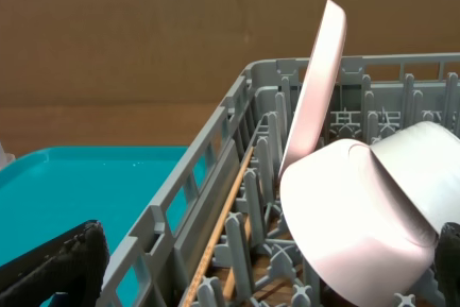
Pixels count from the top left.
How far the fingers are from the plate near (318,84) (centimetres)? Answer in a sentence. The gap is 19cm.
